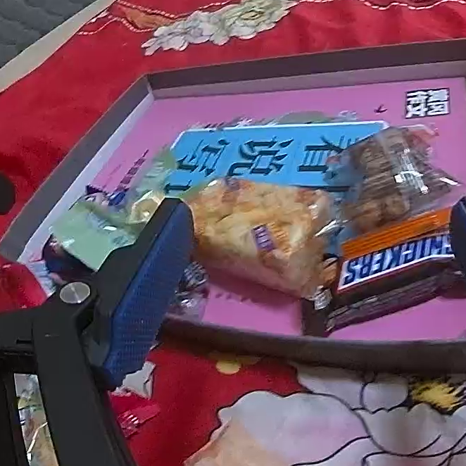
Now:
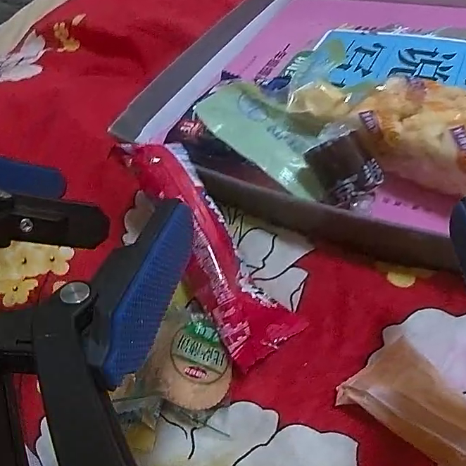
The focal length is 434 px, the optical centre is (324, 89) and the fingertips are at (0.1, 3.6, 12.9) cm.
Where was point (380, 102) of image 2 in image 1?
[201, 206]
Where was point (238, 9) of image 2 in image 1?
[101, 121]
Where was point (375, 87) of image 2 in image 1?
[199, 191]
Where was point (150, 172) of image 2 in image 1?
[19, 289]
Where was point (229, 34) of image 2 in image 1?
[95, 147]
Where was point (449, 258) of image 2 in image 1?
[270, 346]
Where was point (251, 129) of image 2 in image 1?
[99, 242]
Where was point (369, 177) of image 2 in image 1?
[190, 279]
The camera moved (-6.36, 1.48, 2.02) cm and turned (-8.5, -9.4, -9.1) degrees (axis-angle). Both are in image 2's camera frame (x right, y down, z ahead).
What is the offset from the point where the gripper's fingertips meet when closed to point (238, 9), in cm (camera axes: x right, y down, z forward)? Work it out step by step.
In image 1: (101, 121)
Lens distortion: too large to triangulate
Estimated depth ≈ 34.0 cm
Right of the camera ≈ -6.9 cm
Down from the camera ≈ -6.4 cm
From the fingertips = (right, down, depth) - fingertips = (-6.9, -6.4, 34.0) - (0.1, 3.6, 12.9) = (-7.0, -10.0, 21.1) cm
Between the fingers? no
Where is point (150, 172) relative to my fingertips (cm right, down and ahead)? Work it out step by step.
In image 1: (19, 289)
Lens distortion: too large to triangulate
Estimated depth ≈ 17.4 cm
Right of the camera ≈ -7.5 cm
Down from the camera ≈ 3.6 cm
From the fingertips = (right, down, depth) - fingertips = (-7.5, 3.6, 17.4) - (0.1, 3.6, 12.9) = (-7.6, 0.0, 4.5) cm
Between the fingers? no
